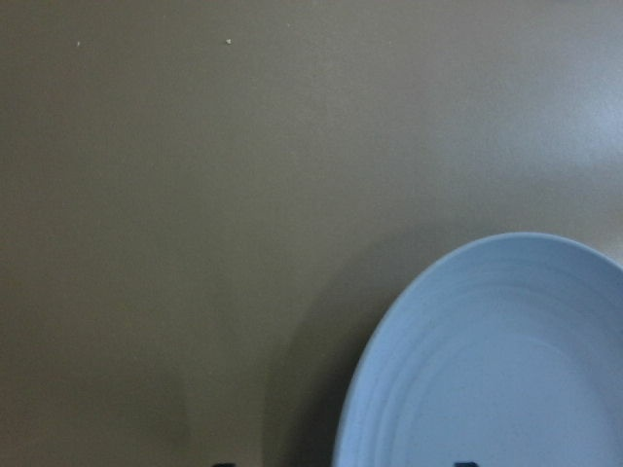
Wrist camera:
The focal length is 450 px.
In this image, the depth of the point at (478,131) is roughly 264 mm.
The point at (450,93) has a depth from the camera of 264 mm.
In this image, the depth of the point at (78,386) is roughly 161 mm.
